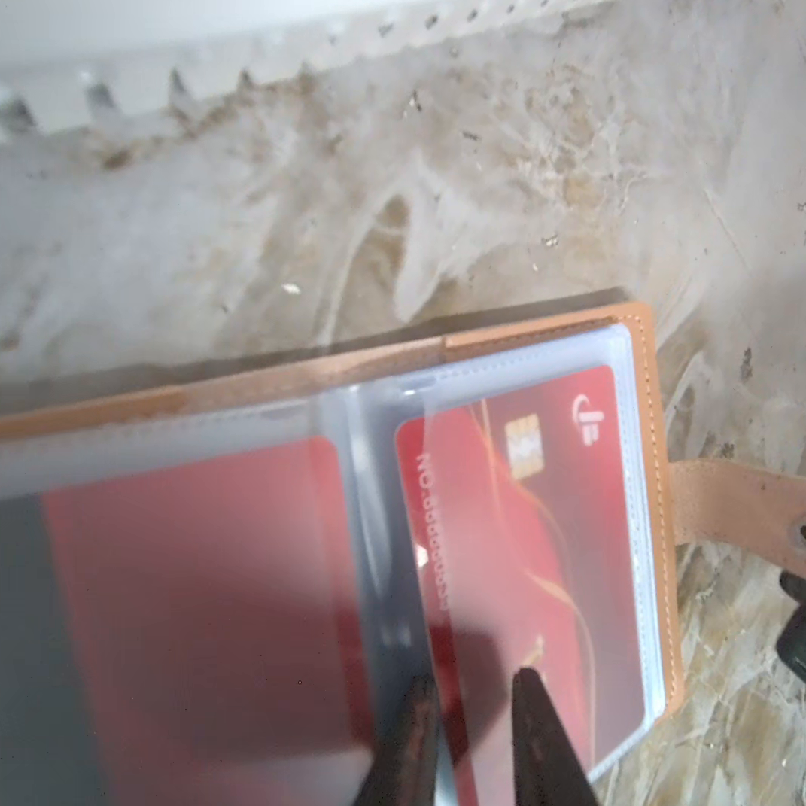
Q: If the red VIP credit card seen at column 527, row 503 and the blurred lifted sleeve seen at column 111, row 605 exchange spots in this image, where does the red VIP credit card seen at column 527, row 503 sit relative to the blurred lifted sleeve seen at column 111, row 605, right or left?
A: left
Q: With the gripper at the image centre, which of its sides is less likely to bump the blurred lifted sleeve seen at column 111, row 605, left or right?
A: right
